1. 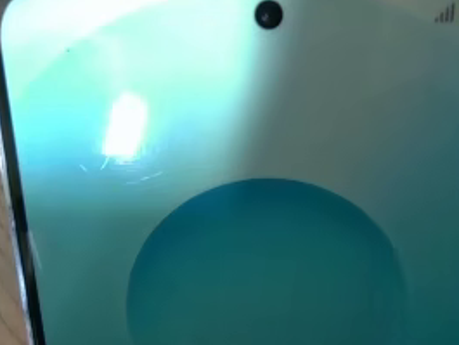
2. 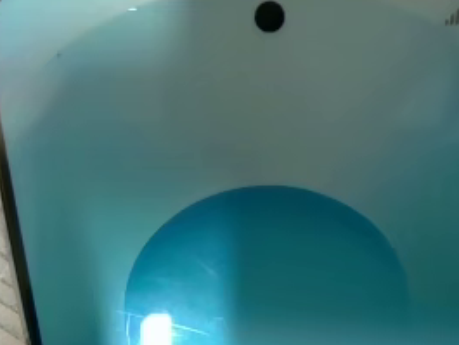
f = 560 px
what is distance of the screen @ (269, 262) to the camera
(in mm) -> 75
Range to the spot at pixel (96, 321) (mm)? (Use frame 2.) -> 79
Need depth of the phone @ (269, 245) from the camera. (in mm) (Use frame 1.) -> 78
